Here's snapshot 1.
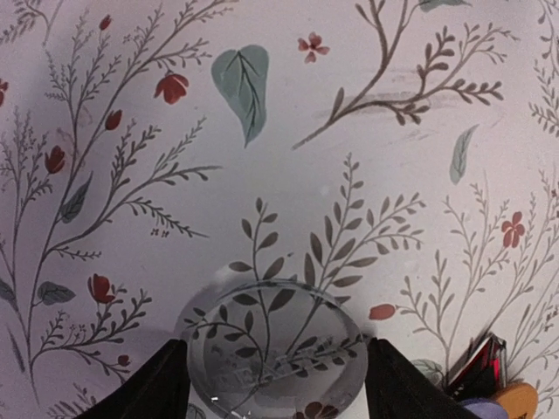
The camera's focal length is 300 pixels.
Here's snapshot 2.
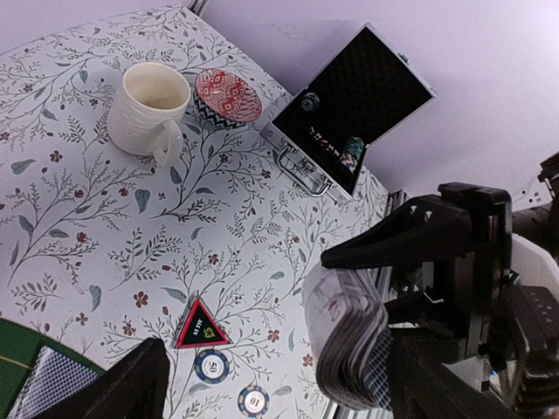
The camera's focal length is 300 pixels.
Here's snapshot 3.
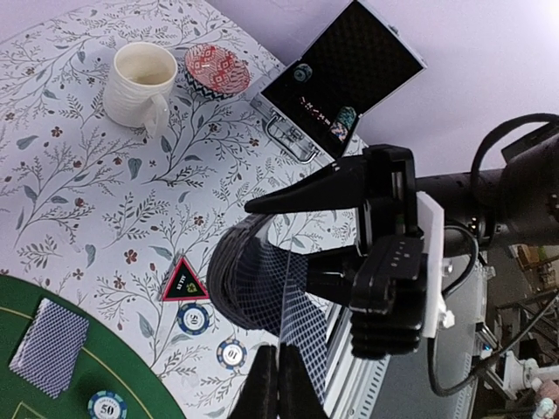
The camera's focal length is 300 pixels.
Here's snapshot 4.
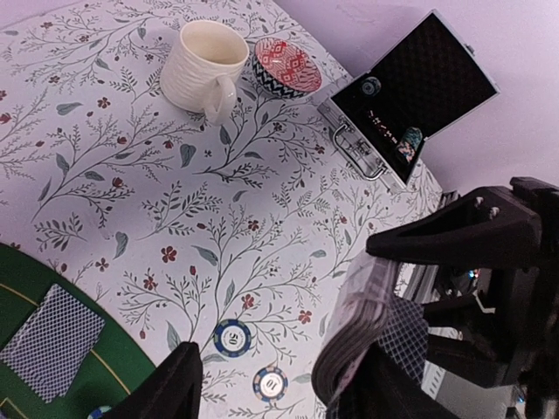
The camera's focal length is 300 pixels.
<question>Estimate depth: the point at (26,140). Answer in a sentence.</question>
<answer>The distance from the camera to the point at (26,140) comes out to 9.4 inches.</answer>
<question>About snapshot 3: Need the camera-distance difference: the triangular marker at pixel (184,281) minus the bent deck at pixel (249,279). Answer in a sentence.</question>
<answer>Relative to the camera, the triangular marker at pixel (184,281) is deeper than the bent deck at pixel (249,279) by 7.8 inches.</answer>
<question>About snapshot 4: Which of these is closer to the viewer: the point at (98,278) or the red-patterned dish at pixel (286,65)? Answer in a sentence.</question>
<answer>Of the red-patterned dish at pixel (286,65) and the point at (98,278), the one nearer the lens is the point at (98,278).</answer>
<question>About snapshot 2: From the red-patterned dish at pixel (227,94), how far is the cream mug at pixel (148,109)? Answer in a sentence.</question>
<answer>As the crow flies, the red-patterned dish at pixel (227,94) to the cream mug at pixel (148,109) is 8.3 inches.</answer>
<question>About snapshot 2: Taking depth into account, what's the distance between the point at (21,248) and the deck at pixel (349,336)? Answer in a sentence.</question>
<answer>In the real scene, the point at (21,248) and the deck at pixel (349,336) are separated by 12.4 inches, point to point.</answer>
